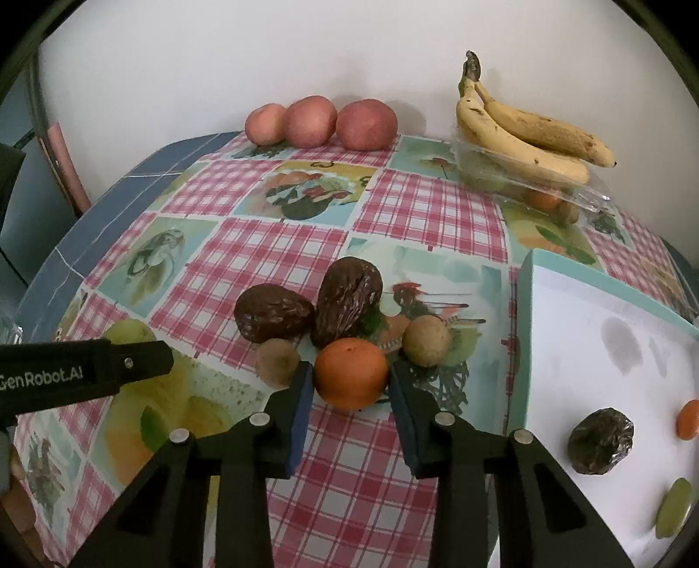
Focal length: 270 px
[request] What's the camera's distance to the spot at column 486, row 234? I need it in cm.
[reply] 19.0 cm from the camera.
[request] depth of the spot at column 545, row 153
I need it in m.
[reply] Its depth is about 0.172 m.
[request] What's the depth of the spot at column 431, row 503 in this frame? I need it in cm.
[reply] The depth is 9.6 cm.
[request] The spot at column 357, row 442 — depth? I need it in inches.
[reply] Somewhere near 4.6 in.
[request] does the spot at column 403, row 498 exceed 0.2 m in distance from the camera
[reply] No
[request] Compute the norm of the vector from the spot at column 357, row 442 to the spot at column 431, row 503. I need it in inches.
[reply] The distance is about 1.9 in.
